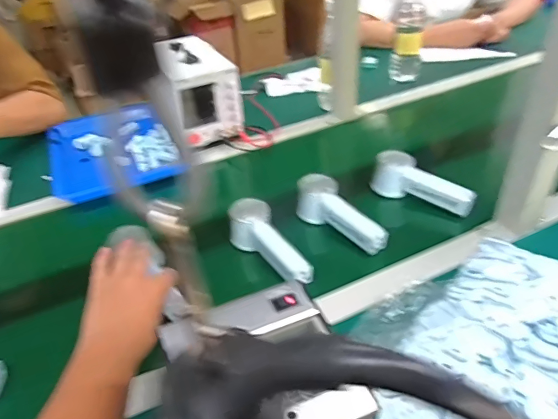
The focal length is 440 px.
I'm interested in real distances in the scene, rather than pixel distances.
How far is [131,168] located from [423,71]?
2.816 ft

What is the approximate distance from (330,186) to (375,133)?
0.508 m

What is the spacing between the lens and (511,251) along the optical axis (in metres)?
0.548

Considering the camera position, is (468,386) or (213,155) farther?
(213,155)

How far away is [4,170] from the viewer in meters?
0.879

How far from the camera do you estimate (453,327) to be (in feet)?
1.569

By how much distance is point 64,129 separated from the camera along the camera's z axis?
0.987 metres

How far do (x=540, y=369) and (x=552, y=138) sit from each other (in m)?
0.268

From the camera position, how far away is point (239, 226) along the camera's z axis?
24.44 inches

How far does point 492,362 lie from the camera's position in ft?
1.473

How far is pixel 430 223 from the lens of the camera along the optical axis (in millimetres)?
727

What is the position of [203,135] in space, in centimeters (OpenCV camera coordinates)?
(-15.7, -15.3, 90.0)

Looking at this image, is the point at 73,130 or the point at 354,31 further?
the point at 73,130

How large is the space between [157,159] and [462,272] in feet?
1.934

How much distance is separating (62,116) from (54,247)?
0.323m

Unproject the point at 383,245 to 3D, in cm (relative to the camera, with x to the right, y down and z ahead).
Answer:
(14.2, 4.9, 61.2)

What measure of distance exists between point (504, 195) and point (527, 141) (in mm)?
86

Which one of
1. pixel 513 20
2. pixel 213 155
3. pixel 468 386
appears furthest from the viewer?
pixel 513 20

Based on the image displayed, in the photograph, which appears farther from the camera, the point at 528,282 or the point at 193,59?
the point at 193,59

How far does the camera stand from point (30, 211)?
2.475 feet

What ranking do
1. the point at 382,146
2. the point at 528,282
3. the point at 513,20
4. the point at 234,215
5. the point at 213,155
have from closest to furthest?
1. the point at 528,282
2. the point at 234,215
3. the point at 213,155
4. the point at 382,146
5. the point at 513,20

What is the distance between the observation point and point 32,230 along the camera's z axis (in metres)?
0.859

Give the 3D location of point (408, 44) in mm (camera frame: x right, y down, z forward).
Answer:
(315, -403, 1086)
